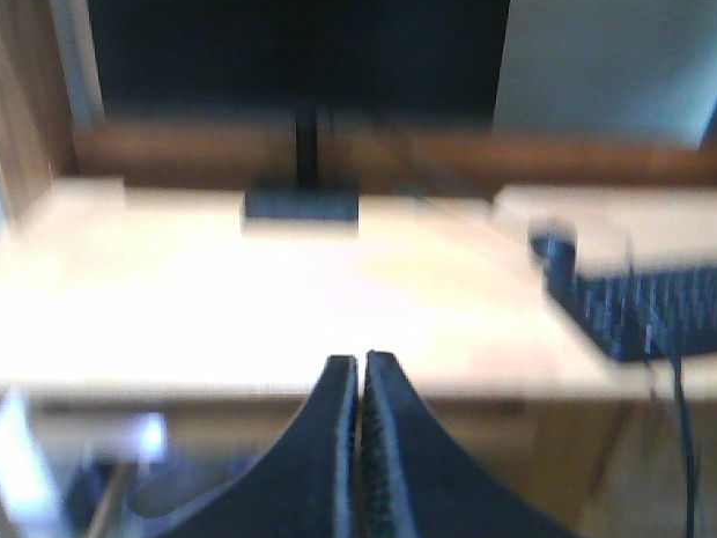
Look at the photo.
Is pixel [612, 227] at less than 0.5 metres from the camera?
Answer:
No.
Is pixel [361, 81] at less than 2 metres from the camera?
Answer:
Yes.
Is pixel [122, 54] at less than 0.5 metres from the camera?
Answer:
No.
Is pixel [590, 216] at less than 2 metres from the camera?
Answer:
Yes.
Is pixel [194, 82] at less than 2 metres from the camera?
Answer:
Yes.
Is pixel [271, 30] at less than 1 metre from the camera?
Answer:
Yes.
